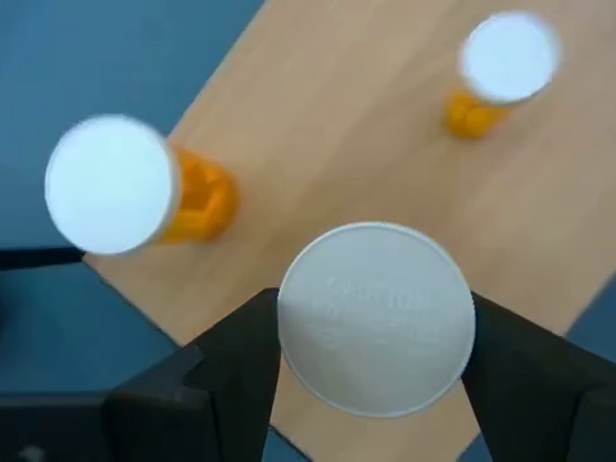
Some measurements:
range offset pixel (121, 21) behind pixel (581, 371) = 252 millimeters
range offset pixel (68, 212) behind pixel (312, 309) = 53 millimeters
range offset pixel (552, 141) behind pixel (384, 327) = 96 millimeters
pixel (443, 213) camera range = 191 millimeters
